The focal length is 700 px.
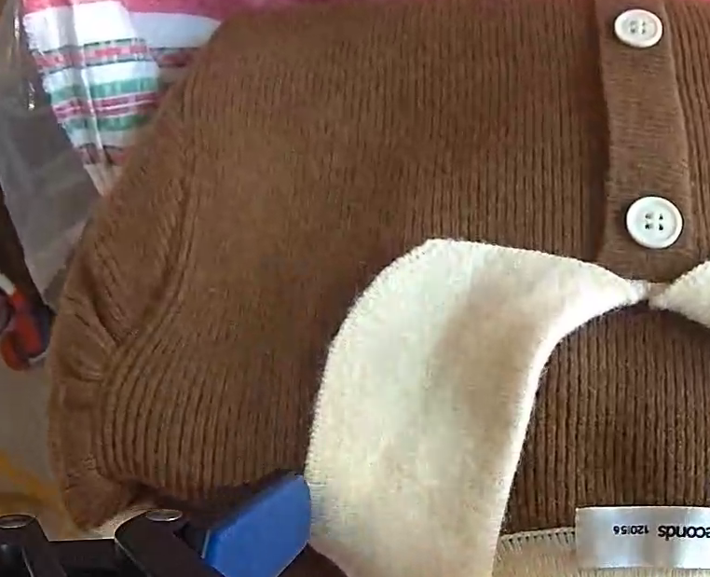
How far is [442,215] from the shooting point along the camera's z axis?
0.178m

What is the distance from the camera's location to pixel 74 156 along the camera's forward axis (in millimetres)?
271

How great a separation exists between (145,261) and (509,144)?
0.344 feet

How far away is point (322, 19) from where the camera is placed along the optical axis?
219 millimetres

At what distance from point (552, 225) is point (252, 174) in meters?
0.085

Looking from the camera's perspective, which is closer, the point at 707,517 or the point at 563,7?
the point at 707,517

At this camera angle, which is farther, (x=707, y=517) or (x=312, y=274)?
(x=312, y=274)

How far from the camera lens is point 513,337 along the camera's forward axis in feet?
0.492

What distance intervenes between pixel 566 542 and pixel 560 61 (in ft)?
0.427

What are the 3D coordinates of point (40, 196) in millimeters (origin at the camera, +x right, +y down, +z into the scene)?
(-138, -39, 278)

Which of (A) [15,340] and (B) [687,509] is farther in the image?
(A) [15,340]

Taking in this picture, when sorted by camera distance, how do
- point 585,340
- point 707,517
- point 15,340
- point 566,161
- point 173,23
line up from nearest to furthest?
1. point 707,517
2. point 585,340
3. point 566,161
4. point 173,23
5. point 15,340

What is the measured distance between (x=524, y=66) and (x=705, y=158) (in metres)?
0.058

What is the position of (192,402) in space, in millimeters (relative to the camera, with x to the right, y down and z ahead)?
(-42, 28, 172)

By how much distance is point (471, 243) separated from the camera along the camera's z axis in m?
0.169

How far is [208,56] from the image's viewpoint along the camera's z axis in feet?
0.730

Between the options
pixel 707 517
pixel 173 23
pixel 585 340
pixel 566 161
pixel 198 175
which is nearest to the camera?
pixel 707 517

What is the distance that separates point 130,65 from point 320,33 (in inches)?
2.97

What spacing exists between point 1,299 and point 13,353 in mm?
169

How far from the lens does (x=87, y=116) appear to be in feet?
0.801

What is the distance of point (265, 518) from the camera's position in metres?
0.116

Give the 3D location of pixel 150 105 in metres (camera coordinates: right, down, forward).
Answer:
(-0.080, -0.068, 0.252)

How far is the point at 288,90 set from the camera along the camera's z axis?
207mm
